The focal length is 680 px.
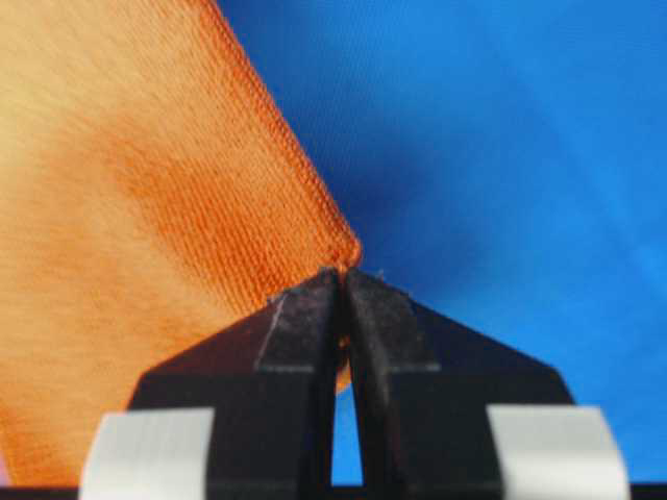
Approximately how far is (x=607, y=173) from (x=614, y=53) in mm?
42

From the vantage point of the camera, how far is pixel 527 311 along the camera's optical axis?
0.232 metres

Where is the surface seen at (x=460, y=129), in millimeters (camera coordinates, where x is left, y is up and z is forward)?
(-45, 45, 233)

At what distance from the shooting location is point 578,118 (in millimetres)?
235

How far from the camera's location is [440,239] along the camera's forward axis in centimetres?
23.2

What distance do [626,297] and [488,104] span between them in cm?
8.2

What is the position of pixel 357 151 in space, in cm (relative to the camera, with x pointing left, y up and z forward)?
(-1.0, 3.7, 23.2)

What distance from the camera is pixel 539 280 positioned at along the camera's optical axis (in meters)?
0.233

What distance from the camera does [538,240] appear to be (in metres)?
0.233

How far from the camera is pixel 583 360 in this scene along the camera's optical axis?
0.761 ft

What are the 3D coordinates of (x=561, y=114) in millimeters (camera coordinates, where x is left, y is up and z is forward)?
(-80, 51, 235)

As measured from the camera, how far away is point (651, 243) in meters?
0.233

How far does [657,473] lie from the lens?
0.756 feet

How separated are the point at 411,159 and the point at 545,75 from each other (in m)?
0.056

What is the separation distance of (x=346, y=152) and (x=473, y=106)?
0.047 m

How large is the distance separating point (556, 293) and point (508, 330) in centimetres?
2.1

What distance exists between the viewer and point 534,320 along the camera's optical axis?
23.2 cm
